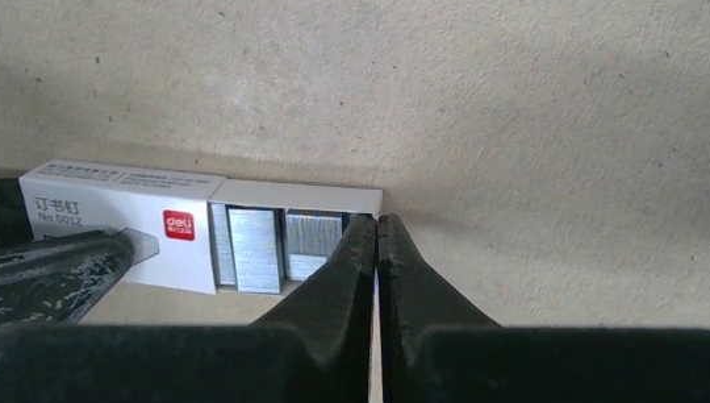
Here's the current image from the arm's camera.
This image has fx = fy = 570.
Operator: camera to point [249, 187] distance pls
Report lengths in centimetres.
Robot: approximately 15.9 centimetres
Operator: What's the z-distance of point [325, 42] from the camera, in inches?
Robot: approximately 5.5 inches
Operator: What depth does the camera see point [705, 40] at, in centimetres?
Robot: approximately 12.3 centimetres
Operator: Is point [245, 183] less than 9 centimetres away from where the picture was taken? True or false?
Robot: false
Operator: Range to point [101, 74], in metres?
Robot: approximately 0.155 metres
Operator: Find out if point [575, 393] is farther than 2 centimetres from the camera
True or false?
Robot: true
